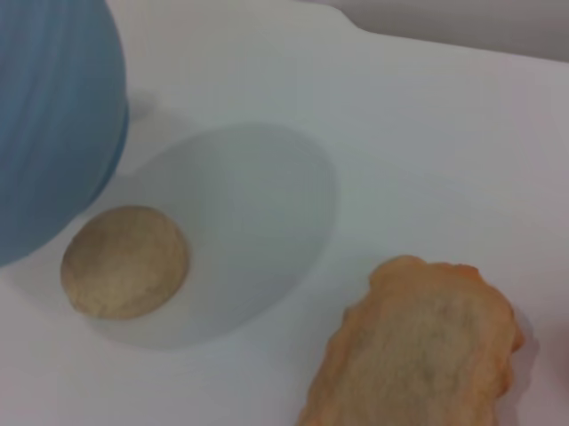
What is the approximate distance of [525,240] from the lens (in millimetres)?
250

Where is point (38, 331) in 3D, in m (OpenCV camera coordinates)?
(-0.137, 0.064, 0.296)

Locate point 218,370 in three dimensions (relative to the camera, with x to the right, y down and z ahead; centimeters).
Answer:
(-3.4, 7.3, 25.1)

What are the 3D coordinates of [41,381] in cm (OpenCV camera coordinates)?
(-12.6, 8.5, 27.5)

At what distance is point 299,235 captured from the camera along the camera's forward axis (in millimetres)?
288

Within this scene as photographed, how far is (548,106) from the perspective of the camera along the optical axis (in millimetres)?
296

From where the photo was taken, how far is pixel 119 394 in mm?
258

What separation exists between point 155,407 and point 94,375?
4.1cm

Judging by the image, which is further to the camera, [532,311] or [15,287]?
[15,287]

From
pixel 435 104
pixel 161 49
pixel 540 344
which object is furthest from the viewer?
pixel 161 49

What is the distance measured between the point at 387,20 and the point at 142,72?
19.6 cm

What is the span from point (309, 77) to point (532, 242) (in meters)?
0.191

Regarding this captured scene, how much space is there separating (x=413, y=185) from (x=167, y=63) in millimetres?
244

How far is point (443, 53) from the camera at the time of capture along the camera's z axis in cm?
34.9

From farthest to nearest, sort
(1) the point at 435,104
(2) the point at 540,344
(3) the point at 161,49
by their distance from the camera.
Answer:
(3) the point at 161,49
(1) the point at 435,104
(2) the point at 540,344

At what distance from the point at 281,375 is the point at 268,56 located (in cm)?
25.0

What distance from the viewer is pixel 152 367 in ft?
0.859

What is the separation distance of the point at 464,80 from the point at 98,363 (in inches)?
10.27

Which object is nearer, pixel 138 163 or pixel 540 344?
pixel 540 344

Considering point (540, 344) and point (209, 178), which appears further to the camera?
point (209, 178)

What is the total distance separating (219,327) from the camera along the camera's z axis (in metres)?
0.266

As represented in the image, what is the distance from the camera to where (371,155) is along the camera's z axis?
31.1 centimetres

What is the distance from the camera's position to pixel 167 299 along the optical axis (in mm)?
280
